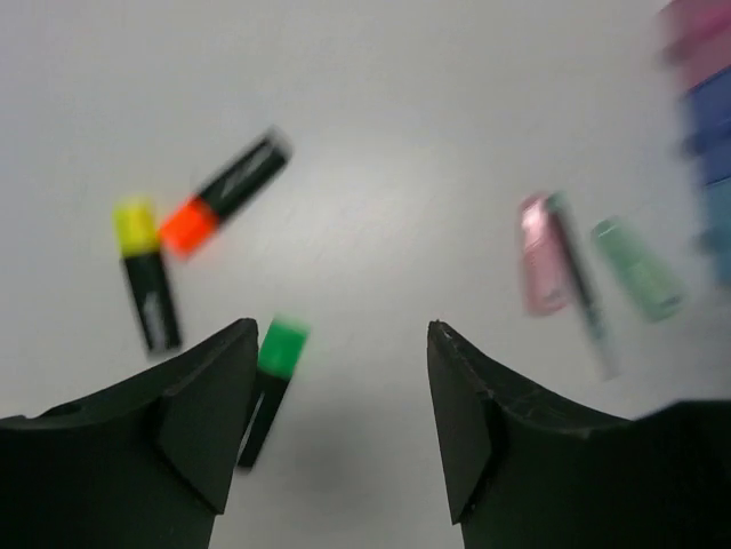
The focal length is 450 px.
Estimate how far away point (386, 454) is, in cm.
31.7
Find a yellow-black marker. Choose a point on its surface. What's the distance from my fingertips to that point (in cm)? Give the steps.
Where the fingertips would meet: at (340, 329), depth ≈ 14.9 cm
Yellow-black marker: at (143, 263), depth ≈ 29.7 cm
Ahead = object depth − fingertip depth = 29.7 − 14.9 = 14.8 cm
Right of the fingertips ≈ -13.7 cm
Down from the fingertips ≈ -2.7 cm
Distance = √(ahead² + right² + down²) = √(14.8² + (-13.7)² + (-2.7)²) = 20.3 cm
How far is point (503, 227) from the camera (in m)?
0.332
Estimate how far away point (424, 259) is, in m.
0.327
